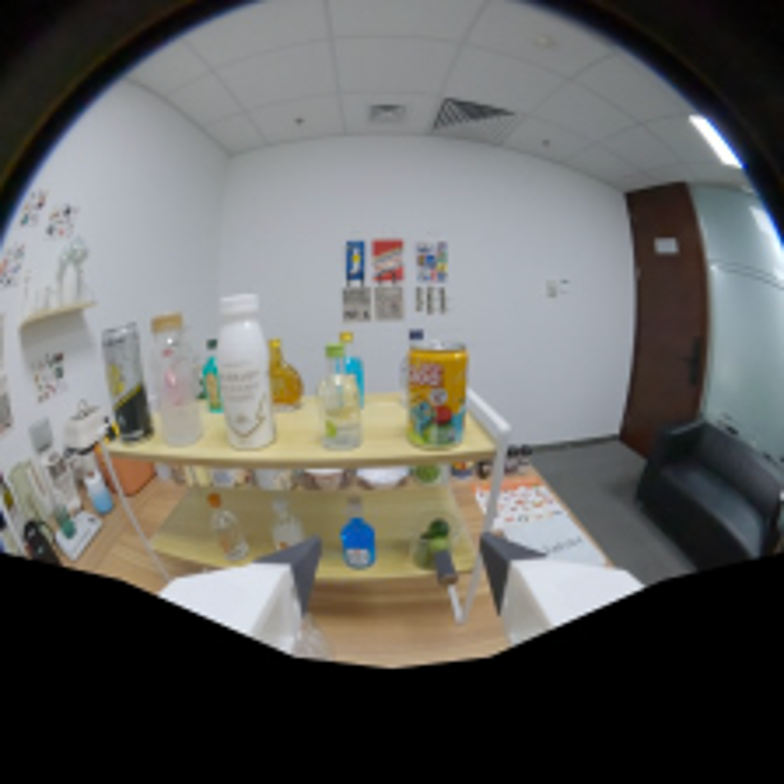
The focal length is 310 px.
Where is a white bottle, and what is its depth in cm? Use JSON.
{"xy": [243, 372], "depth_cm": 25.5}
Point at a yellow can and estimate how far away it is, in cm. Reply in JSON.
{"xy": [435, 393], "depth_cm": 26.0}
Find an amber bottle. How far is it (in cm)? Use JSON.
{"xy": [281, 376], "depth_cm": 37.4}
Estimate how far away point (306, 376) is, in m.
2.082
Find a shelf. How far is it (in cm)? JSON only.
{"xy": [299, 460], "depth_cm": 26.4}
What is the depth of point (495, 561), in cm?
10.3
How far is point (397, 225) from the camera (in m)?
1.844
